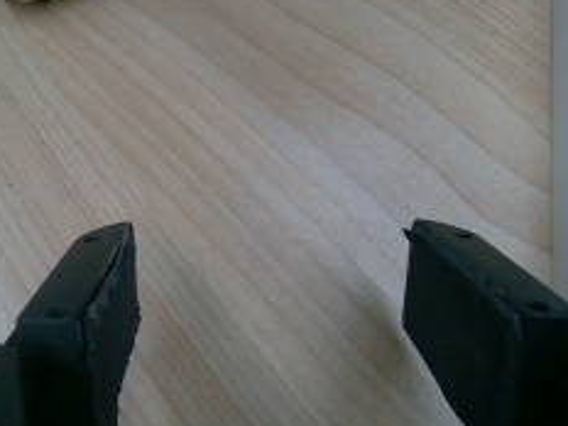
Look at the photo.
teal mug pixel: no teal mug in this image
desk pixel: column 263, row 113
